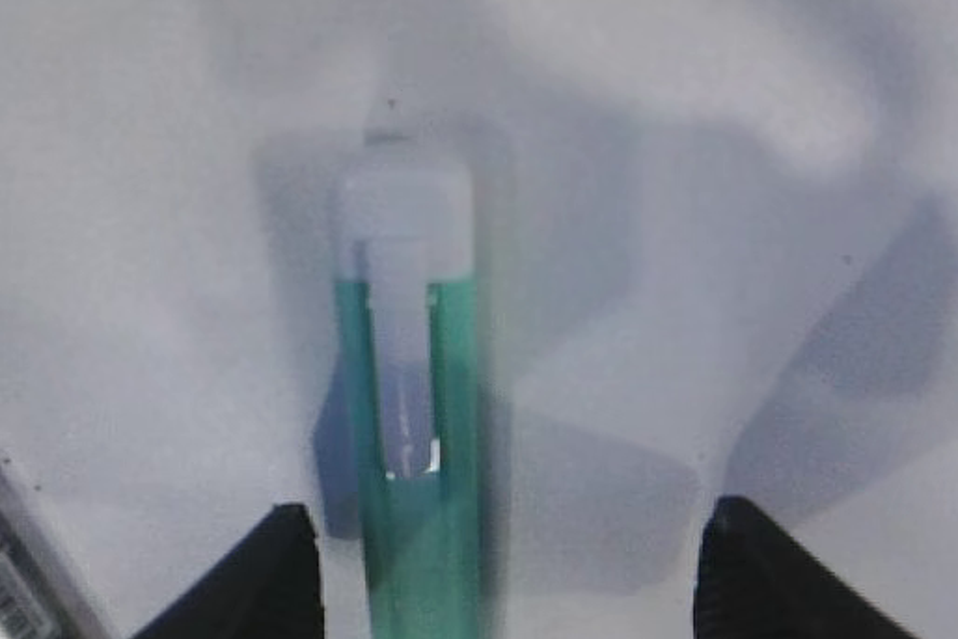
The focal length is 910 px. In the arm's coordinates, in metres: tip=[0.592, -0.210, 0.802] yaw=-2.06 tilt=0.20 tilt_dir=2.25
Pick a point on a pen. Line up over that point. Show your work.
Pen: at (405, 196)
Spot straight below the gripper: (503, 504)
Gap right in the image ~ -0.011 m
Gap up in the image ~ 0.048 m
Image right, in the arm's axes = (cos(yaw), sin(yaw)) = (cos(-2.06), sin(-2.06)) = (-0.470, -0.883)
Image up, in the arm's axes = (-sin(yaw), cos(yaw)) = (0.883, -0.470)
Move = gap right * image right + gap up * image up = -0.011 * (-0.470, -0.883) + 0.048 * (0.883, -0.470) = (0.048, -0.013) m
Target = tip + move = (0.592, -0.210) + (0.048, -0.013) = (0.640, -0.223) m
Length of the move = sqrt(0.048**2 + (-0.013)**2) = 0.050 m
Lined up to begin with (within 0.02 m)? 0.050 >= 0.02, so no
